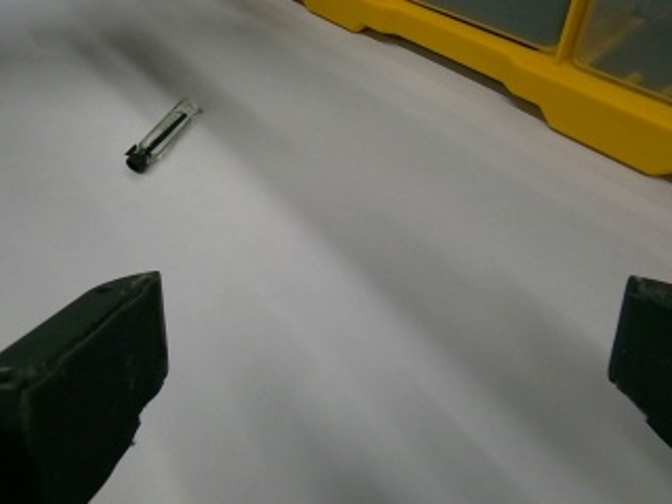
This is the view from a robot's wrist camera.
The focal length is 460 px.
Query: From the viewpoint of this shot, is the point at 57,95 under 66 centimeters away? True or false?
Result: true
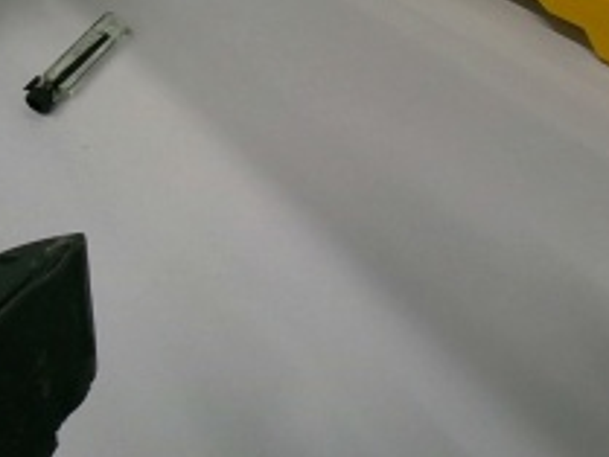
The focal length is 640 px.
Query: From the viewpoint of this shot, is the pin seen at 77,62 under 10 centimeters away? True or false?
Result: false
